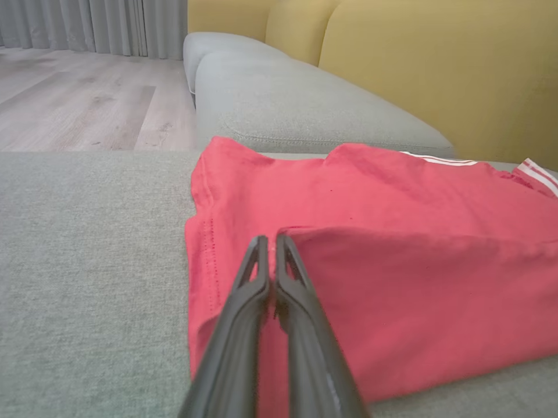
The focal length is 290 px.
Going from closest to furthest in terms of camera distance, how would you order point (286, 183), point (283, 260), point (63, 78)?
point (283, 260) → point (286, 183) → point (63, 78)

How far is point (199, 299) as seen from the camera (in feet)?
0.464

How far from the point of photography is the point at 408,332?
14.1 centimetres

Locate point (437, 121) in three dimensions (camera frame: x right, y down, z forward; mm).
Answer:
(430, -237, 785)

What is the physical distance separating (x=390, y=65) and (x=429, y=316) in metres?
1.025

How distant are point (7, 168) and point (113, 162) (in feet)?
0.292

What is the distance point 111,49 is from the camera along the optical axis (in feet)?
9.460

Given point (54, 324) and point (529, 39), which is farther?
point (529, 39)

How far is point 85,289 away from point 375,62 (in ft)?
3.820

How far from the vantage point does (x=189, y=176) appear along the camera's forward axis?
265 millimetres

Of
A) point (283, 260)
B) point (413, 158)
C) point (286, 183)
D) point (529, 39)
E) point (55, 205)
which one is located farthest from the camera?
point (529, 39)

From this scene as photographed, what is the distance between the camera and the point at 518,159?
2.116 ft

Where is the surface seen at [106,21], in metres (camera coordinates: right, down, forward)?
(-1.687, -1.851, 2.746)

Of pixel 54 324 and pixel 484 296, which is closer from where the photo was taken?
pixel 54 324

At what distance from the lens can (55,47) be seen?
2.747 m

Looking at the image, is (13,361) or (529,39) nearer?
(13,361)

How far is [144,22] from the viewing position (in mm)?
2854

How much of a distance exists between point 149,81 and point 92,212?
231.2 centimetres

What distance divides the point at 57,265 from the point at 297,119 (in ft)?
1.615

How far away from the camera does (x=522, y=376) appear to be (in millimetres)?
141

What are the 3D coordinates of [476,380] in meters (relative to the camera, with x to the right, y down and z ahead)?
(0.099, 0.086, 0.137)

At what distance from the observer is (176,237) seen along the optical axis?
18.8 cm

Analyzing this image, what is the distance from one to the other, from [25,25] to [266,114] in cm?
349.8
